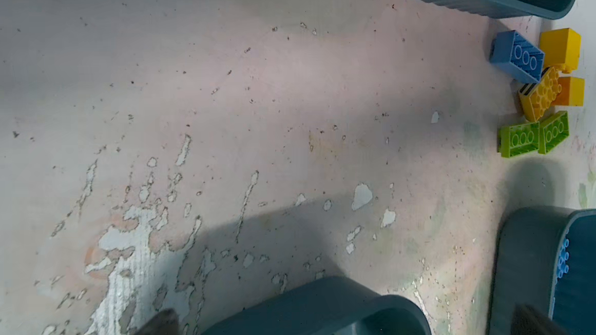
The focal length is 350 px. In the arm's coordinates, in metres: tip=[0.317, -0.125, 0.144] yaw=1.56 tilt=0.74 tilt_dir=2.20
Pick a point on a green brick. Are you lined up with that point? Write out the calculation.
Green brick: pixel (519, 136)
Going straight down, the gripper lands at: (206, 202)
Gap right in the image ≈ 0.330 m
Gap up in the image ≈ 0.018 m
Image right, in the arm's axes = (cos(yaw), sin(yaw)) = (cos(1.56), sin(1.56)) = (0.011, 1.000)
Image up, in the arm's axes = (-sin(yaw), cos(yaw)) = (-1.000, 0.011)
Move = gap right × image right + gap up × image up = 0.330 × (0.011, 1.000) + 0.018 × (-1.000, 0.011) = (-0.014, 0.330) m
Target = tip + move = (0.317, -0.125) + (-0.014, 0.330) = (0.303, 0.205) m
Distance to move = √((-0.014)² + 0.330²) = 0.330 m
Lined up (within 0.02 m)? 0.330 ≥ 0.02, so no
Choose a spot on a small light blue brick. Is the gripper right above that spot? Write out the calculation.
Small light blue brick: pixel (516, 57)
Going straight down, the gripper lands at: (206, 202)
Gap right in the image ≈ 0.299 m
Gap up in the image ≈ 0.095 m
Image right, in the arm's axes = (cos(yaw), sin(yaw)) = (cos(1.56), sin(1.56)) = (0.011, 1.000)
Image up, in the arm's axes = (-sin(yaw), cos(yaw)) = (-1.000, 0.011)
Move = gap right × image right + gap up × image up = 0.299 × (0.011, 1.000) + 0.095 × (-1.000, 0.011) = (-0.092, 0.300) m
Target = tip + move = (0.317, -0.125) + (-0.092, 0.300) = (0.225, 0.175) m
Distance to move = √((-0.092)² + 0.300²) = 0.314 m
Lined up (within 0.02 m)? 0.314 ≥ 0.02, so no
